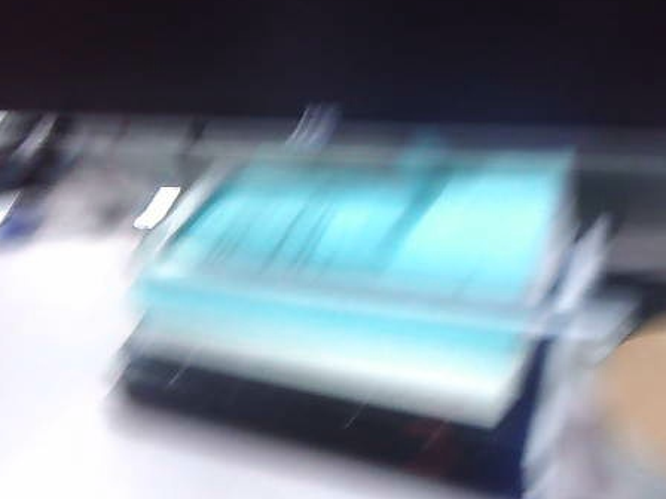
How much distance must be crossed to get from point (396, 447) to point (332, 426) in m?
0.042

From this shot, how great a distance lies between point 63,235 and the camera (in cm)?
72.1

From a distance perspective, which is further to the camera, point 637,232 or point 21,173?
point 21,173

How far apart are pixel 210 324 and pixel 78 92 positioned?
0.167 meters

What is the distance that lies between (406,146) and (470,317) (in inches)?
4.07

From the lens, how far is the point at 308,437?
41.2 cm

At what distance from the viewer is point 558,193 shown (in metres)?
0.461

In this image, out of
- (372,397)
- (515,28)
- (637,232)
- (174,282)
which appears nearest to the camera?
(515,28)

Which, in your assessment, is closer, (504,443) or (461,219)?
(504,443)

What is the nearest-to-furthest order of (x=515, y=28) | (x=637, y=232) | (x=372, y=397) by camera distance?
(x=515, y=28) → (x=372, y=397) → (x=637, y=232)

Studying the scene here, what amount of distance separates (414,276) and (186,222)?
0.186 metres

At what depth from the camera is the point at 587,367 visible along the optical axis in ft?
1.235

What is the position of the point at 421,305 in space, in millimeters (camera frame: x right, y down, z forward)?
(50, 31, 378)

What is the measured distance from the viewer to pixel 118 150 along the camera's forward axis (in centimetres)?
71.0

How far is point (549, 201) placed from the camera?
45.1 cm

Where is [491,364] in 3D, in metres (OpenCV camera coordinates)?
(0.088, 0.064, 0.367)

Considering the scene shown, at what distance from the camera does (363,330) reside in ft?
1.295

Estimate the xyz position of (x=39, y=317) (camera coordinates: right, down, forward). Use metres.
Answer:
(-0.256, 0.060, 0.609)

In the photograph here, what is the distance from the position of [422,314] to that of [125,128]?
0.742 feet

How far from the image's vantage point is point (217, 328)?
0.440 meters

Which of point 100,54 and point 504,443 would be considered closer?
point 504,443

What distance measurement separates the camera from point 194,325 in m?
0.449

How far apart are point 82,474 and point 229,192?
0.225 meters
